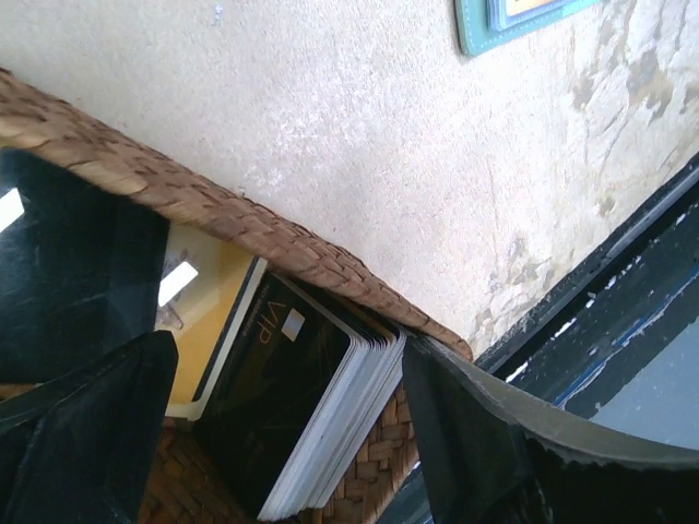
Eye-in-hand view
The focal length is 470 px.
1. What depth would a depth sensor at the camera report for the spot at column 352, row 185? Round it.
About 8 in.
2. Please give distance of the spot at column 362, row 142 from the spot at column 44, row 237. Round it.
About 5 in.
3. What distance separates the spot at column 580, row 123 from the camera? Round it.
About 10 in.
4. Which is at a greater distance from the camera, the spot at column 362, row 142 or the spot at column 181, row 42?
The spot at column 362, row 142.
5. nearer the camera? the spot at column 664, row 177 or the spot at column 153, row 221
The spot at column 153, row 221.
